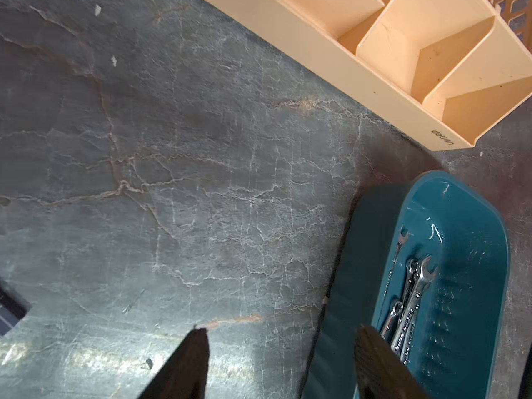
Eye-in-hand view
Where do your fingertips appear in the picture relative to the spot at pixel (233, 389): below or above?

Above

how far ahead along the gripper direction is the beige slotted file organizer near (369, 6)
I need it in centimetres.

16.2 cm

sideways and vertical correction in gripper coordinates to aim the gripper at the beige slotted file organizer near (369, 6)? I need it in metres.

Right by 0.061 m and up by 0.102 m

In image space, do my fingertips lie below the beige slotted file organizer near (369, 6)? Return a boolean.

True

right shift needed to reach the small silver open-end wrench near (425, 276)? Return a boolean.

True

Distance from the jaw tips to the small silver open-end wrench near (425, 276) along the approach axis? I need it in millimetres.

161 mm

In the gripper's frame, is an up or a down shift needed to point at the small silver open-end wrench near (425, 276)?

Down

